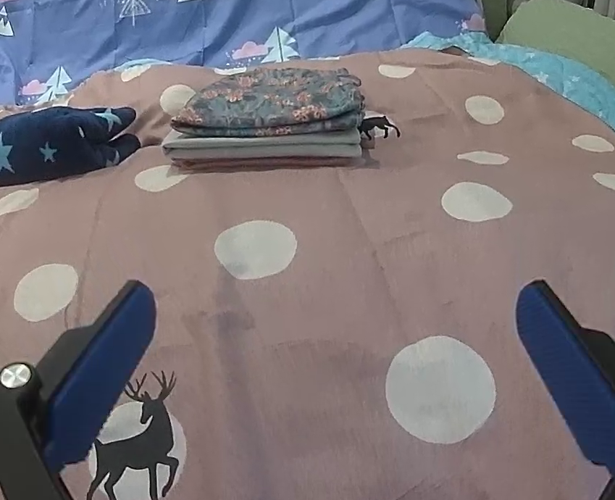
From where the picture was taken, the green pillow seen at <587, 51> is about 30.3 inches away.
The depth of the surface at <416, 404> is 10.1 inches.
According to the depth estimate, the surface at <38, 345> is 12.2 inches from the camera.
